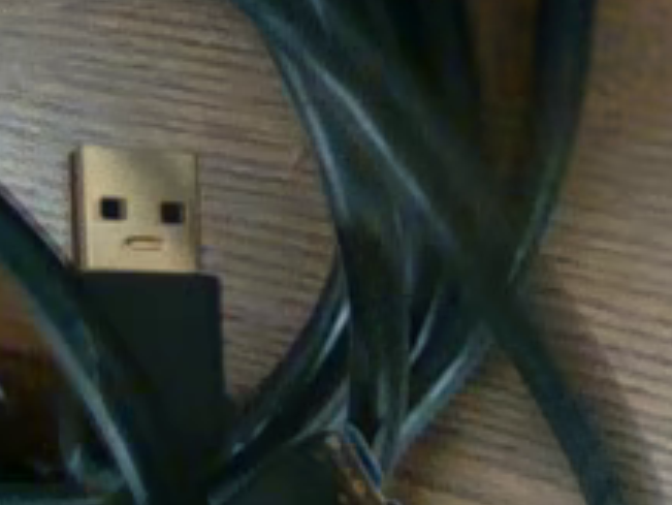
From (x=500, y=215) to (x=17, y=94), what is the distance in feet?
0.21

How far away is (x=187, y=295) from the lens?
0.12 m

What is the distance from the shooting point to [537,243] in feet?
0.37

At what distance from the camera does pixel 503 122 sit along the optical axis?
0.11 meters

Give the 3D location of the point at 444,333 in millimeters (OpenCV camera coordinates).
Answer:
(12, 9, 114)

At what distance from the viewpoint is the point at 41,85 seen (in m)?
0.13

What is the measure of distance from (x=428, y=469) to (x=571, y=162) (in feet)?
0.15

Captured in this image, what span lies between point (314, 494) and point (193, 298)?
0.03 meters

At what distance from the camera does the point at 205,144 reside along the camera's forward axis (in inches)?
4.96

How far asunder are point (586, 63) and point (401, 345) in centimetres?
3.5

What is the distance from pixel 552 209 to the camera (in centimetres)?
11.3

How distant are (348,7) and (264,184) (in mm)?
32

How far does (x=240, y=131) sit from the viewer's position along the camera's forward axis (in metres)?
0.12

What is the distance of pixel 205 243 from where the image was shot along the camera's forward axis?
13.0cm

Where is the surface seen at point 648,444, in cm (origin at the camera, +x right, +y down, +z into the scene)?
(3.8, 2.4, 12.4)

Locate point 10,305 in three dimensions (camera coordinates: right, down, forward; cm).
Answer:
(-4.6, 0.7, 13.9)

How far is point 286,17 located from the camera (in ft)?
0.32
